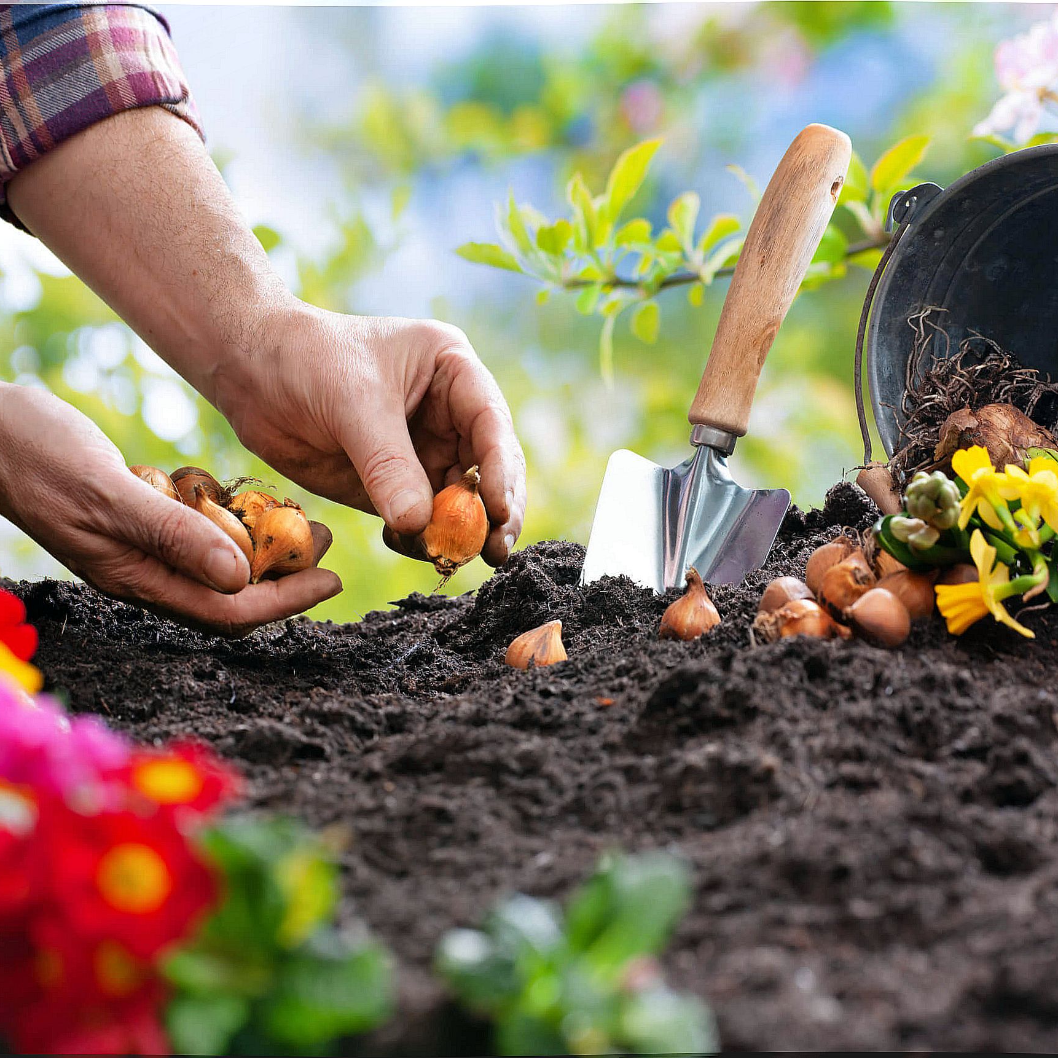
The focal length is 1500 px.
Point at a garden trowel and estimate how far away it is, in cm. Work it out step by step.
Location: (721, 403)
Endpoints: (654, 588), (829, 130)
Size in pixels = √((829 - 654)² + (588 - 130)²) = 490 px
Actual size ≈ 22.0 cm
Distance = focal length × actual size / size in pixels = 1500 × 22.0 / 490 = 67.3 cm
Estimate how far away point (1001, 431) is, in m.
0.61
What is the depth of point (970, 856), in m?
0.39
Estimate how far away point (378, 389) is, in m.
0.65
